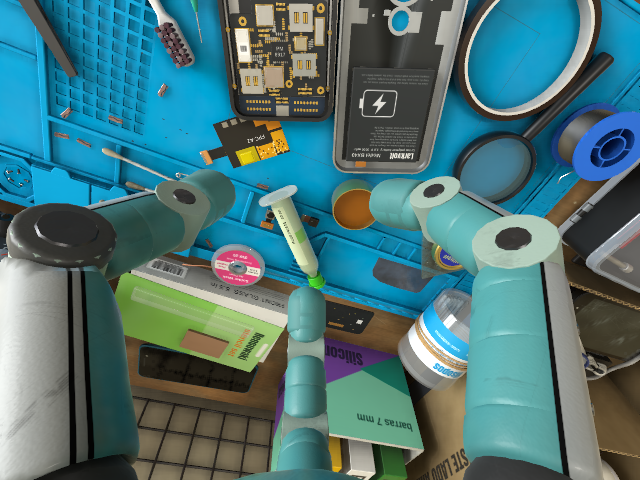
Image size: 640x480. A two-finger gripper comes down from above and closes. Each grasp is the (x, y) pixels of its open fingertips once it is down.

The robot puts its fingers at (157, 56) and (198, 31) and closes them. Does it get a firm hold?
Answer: Yes

